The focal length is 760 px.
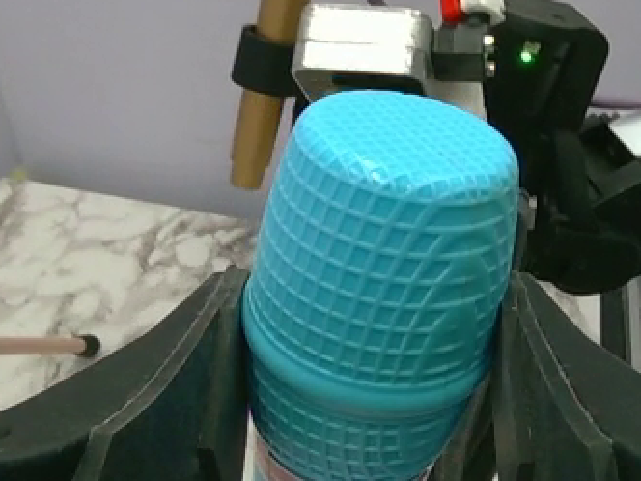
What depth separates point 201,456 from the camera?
0.10 meters

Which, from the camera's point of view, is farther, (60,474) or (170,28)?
(170,28)

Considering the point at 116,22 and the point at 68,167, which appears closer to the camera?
the point at 116,22

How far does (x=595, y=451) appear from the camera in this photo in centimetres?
6.4

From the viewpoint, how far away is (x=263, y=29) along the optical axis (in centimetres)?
53.9

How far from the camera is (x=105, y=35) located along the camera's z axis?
853 mm

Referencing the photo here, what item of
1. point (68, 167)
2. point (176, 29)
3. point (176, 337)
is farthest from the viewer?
point (68, 167)

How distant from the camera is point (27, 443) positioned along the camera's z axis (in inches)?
2.85

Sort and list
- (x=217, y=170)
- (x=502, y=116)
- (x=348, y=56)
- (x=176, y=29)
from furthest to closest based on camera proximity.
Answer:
(x=217, y=170) → (x=176, y=29) → (x=502, y=116) → (x=348, y=56)

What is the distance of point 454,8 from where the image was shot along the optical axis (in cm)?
22.8

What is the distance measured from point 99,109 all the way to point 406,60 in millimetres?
758

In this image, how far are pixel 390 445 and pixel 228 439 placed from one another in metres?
0.03

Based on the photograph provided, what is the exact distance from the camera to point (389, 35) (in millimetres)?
222

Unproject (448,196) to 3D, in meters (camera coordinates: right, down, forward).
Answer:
(0.019, -0.006, 0.108)

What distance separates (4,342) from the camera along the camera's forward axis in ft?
1.93

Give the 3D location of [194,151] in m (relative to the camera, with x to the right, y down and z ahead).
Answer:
(-0.146, -0.105, 0.903)

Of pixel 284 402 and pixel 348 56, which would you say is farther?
pixel 348 56

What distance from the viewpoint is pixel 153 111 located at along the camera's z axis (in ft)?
2.92

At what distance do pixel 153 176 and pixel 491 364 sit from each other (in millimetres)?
850

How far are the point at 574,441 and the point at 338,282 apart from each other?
50mm

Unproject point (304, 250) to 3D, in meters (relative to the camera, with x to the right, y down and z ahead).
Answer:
(-0.002, 0.001, 0.116)

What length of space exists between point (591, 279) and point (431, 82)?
170mm

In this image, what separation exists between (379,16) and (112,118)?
73.9 centimetres
